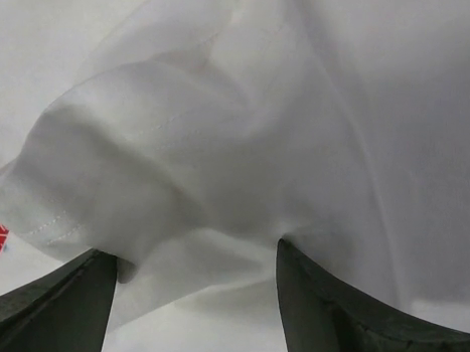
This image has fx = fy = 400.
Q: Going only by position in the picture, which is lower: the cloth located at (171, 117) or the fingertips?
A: The fingertips are lower in the picture.
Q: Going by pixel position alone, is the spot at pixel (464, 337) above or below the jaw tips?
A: In the photo, the spot at pixel (464, 337) is below the jaw tips.
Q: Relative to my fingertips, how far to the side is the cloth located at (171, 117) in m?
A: 0.008 metres to the left, approximately.
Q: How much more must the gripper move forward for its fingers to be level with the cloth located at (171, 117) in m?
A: The cloth located at (171, 117): 0.026 metres.
